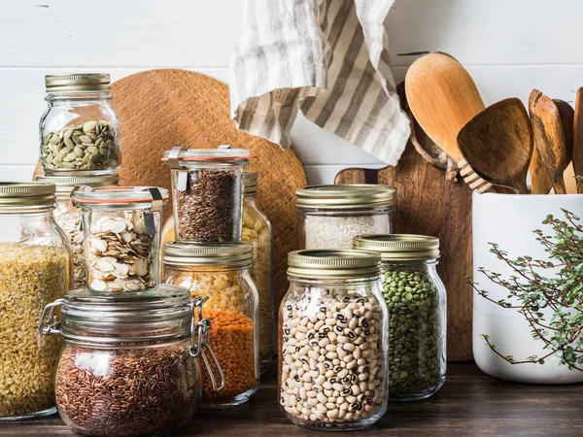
(1) What's the distance from my viewpoint to the jar of black-eyed pea at pixel (x=332, y=341)? (Unit: inches)
Solution: 34.2 in
(2) Estimate the distance between the camera and the carved wooden utensil at pixel (x=444, y=104). (Unit: inches)
Solution: 40.8 in
(3) How far into the scene is point (x=76, y=262), counting from the camera? (Unit: inches)
Solution: 38.2 in
(4) Measure the carved wooden utensil at pixel (x=444, y=104) to the jar of black-eyed pea at pixel (x=332, y=341), straight line. (Unit: inches)
Solution: 10.6 in
(5) What distance separates the clear glass jar at pixel (x=259, y=265) from the jar of red lentil at pixel (x=222, y=312)? (Unit: inches)
Solution: 4.0 in
(6) Find the depth of the clear glass jar at pixel (x=259, y=265). (Unit: inches)
Solution: 40.7 in
(7) quick check: point (x=140, y=104) or point (x=375, y=370) closer to cam?
Solution: point (x=375, y=370)
(8) Which is farther out, point (x=192, y=67) or the jar of red lentil at pixel (x=222, y=312)?
Solution: point (x=192, y=67)
